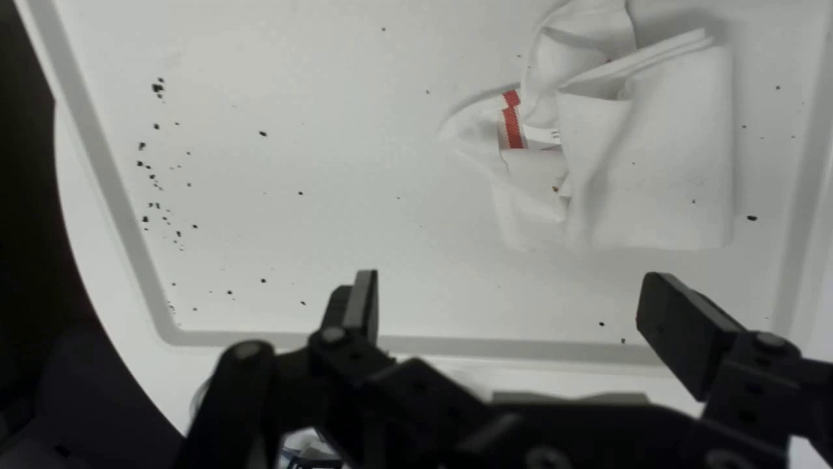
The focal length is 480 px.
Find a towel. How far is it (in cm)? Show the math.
Position in the image: (597, 144)
Edges: (442, 125), (731, 124)
Apparent size = √((731 - 442)² + (125 - 124)²) = 289 px
Real size ≈ 21.3 cm
Depth = focal length · real size / apparent size = 480 · 21.3 / 289 = 35.4 cm
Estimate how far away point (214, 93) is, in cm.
43.8
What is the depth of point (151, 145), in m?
0.479
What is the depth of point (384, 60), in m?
0.390
